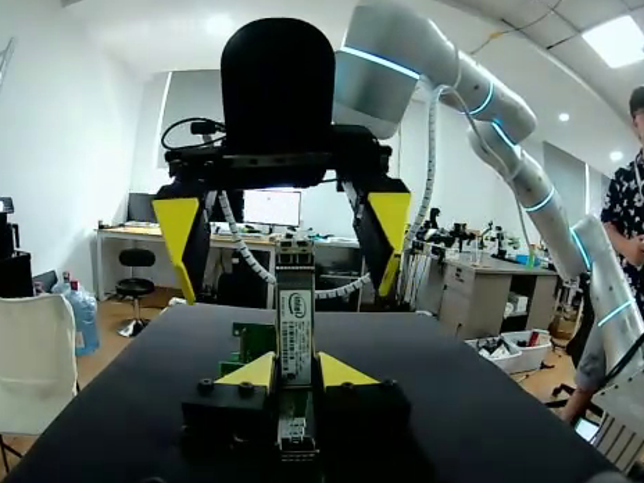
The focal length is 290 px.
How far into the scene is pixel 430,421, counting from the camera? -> 0.32 m
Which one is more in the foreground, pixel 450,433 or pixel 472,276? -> Pixel 450,433
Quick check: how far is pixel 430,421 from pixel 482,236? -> 2.93 m
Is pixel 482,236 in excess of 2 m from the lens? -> Yes
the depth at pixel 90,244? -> 2.11 m
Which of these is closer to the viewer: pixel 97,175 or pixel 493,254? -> Pixel 97,175
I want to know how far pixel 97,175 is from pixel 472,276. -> 3.26 m
